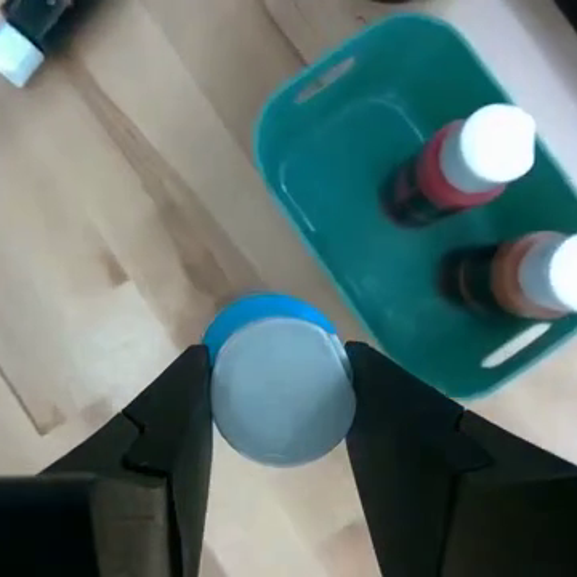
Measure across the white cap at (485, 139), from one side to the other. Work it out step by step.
Actual size ≈ 2.6 cm
Opposite edges: (472, 114), (506, 181)
Size in pixels = √((506 - 472)² + (181 - 114)²) = 75 px
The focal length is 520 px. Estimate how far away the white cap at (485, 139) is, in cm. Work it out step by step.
Depth = focal length · actual size / size in pixels = 520 · 2.6 / 75 = 18.0 cm
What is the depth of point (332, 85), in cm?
24.7
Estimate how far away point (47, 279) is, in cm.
28.1
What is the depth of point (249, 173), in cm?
28.0
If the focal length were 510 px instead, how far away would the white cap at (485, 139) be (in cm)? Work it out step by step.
Depth = focal length · actual size / size in pixels = 510 · 2.6 / 75 = 17.7 cm
